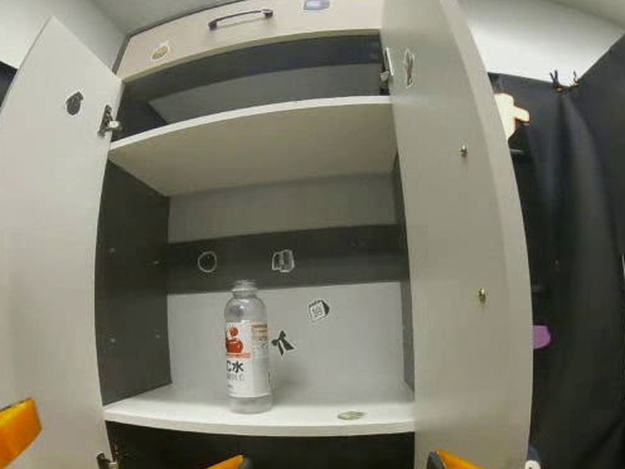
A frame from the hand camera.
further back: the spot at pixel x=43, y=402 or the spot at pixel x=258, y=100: the spot at pixel x=258, y=100
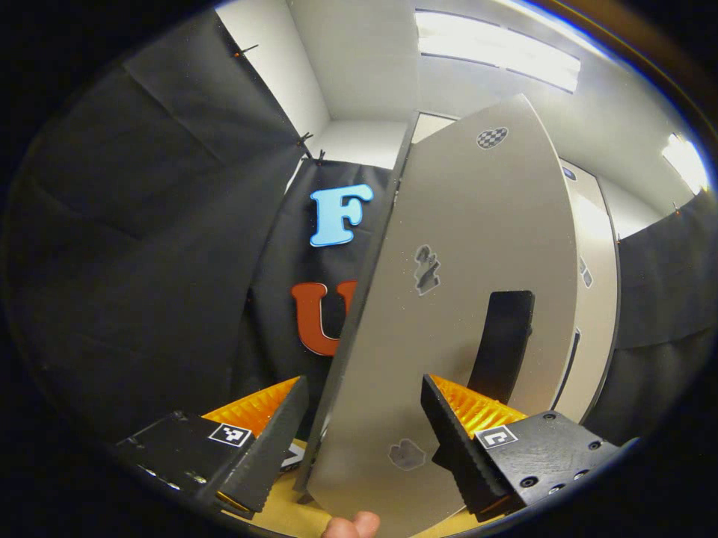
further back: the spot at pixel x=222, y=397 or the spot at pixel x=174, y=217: the spot at pixel x=222, y=397
